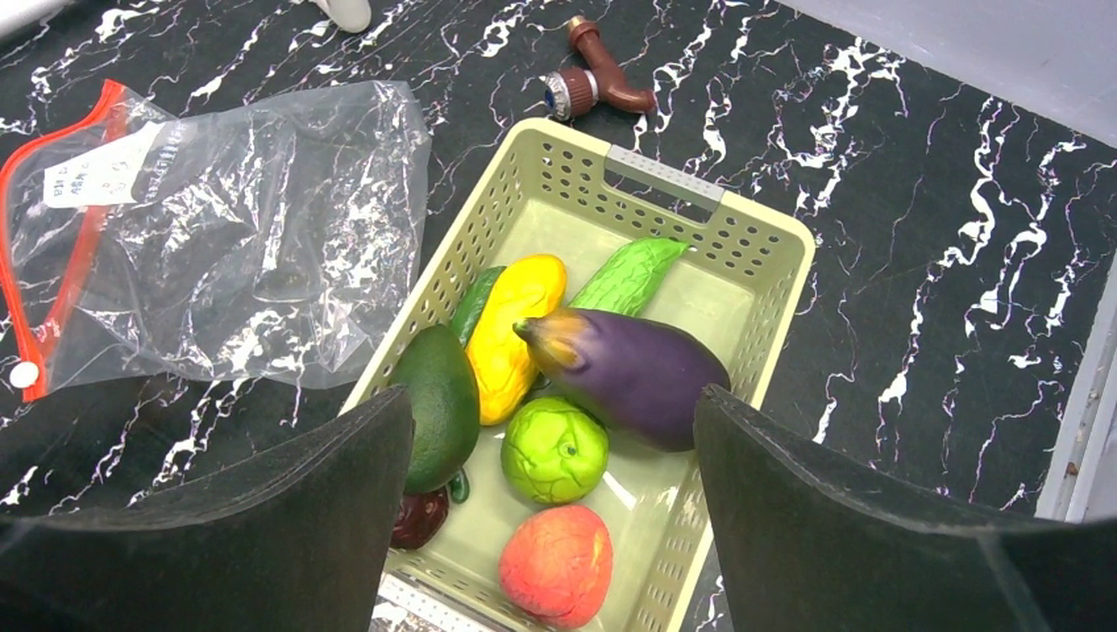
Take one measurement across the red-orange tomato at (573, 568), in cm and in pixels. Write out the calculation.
Physical size ≈ 6.1 cm
Edge pixels: (511, 537), (609, 586)
Size in pixels = sqrt((609 - 511)^2 + (586 - 537)^2) = 110 px
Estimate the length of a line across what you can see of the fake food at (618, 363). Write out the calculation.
Physical size ≈ 6.0 cm
Edge pixels: (595, 417), (638, 319)
Size in pixels = sqrt((638 - 595)^2 + (417 - 319)^2) = 107 px
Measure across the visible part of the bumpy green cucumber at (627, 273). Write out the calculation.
Physical size ≈ 3.9 cm
Edge pixels: (610, 258), (652, 296)
Size in pixels = sqrt((652 - 610)^2 + (296 - 258)^2) = 57 px
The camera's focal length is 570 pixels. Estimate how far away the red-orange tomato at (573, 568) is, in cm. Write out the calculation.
Depth = focal length * physical size / size in pixels = 570 * 6.1 / 110 = 31.6 cm
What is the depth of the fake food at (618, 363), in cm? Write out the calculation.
Depth = focal length * physical size / size in pixels = 570 * 6.0 / 107 = 32.0 cm
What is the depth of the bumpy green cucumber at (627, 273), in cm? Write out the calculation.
Depth = focal length * physical size / size in pixels = 570 * 3.9 / 57 = 39.0 cm
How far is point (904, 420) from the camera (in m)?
0.400
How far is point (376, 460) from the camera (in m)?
0.117
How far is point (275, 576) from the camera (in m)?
0.077
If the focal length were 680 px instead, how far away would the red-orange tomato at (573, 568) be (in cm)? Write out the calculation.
Depth = focal length * physical size / size in pixels = 680 * 6.1 / 110 = 37.7 cm
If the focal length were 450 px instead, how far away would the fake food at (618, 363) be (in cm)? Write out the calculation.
Depth = focal length * physical size / size in pixels = 450 * 6.0 / 107 = 25.2 cm
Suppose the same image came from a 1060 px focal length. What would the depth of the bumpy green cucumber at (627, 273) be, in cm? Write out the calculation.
Depth = focal length * physical size / size in pixels = 1060 * 3.9 / 57 = 72.5 cm
